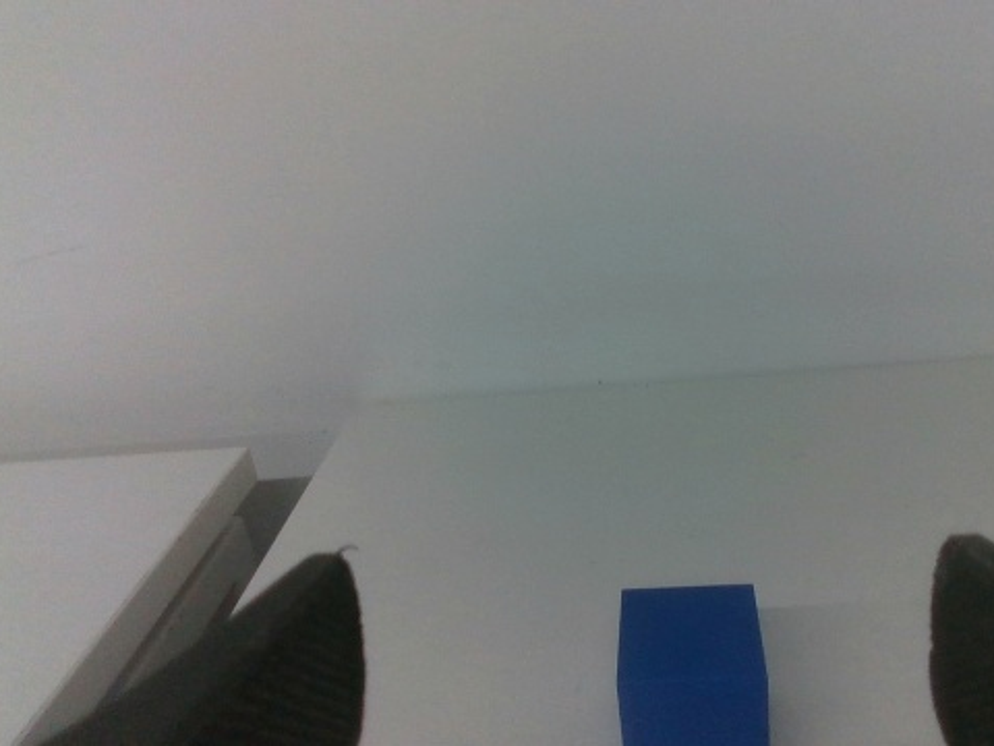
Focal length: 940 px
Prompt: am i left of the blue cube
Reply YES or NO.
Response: YES

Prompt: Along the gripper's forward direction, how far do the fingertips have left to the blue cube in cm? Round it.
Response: roughly 15 centimetres

